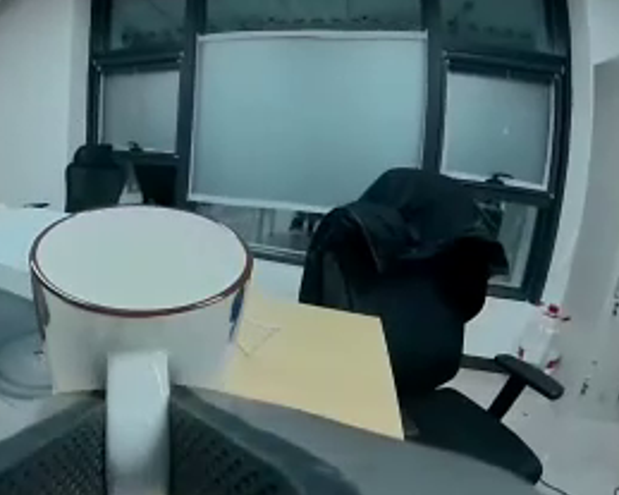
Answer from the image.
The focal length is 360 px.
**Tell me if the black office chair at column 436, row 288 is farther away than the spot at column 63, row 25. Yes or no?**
no

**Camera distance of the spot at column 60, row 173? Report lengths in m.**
2.453m

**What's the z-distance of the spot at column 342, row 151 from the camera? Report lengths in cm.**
264.8cm

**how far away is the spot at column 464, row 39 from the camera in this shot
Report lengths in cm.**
242.8cm

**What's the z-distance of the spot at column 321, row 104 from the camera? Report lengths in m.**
2.585m

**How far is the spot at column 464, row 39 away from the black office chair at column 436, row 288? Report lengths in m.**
2.050m

